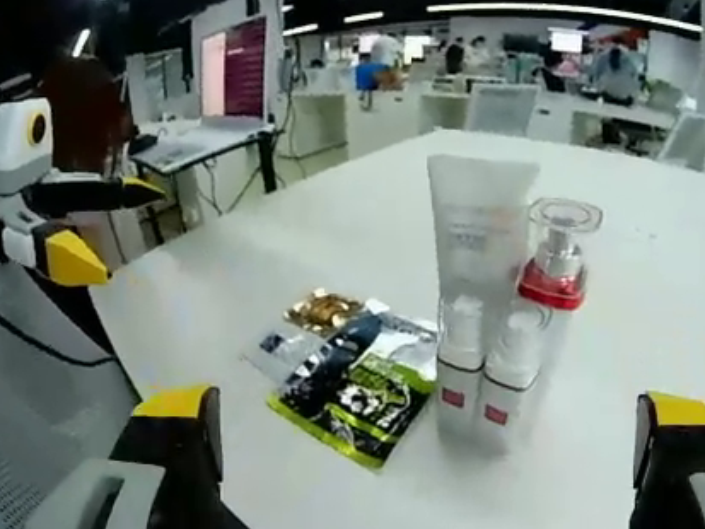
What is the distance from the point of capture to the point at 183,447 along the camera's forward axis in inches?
3.08

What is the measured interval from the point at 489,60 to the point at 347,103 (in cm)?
291.6

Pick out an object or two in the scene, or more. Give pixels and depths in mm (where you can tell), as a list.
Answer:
- red-collared pump bottle [557,267]: 163 mm
- mesh chair [5,400]
- tall tube [477,248]: 189 mm

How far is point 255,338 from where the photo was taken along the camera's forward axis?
1.176 ft

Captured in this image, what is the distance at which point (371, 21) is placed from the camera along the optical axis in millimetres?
4730

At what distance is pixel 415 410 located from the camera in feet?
0.846

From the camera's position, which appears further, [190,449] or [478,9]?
[478,9]

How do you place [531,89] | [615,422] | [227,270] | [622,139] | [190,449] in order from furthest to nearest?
[622,139]
[531,89]
[227,270]
[615,422]
[190,449]

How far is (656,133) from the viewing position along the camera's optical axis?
6.944 ft

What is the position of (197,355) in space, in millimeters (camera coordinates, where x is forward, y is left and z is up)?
(343, 164, -96)

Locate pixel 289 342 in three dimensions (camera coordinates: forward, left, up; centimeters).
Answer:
(34.8, 6.4, -7.7)

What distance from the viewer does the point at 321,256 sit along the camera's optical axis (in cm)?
48.9

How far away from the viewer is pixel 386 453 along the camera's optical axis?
0.231 metres

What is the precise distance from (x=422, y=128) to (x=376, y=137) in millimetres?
464

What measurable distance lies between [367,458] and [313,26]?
590.2 cm

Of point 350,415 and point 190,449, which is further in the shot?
point 350,415

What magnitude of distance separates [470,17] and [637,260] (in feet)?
18.063

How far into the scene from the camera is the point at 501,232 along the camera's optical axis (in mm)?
179
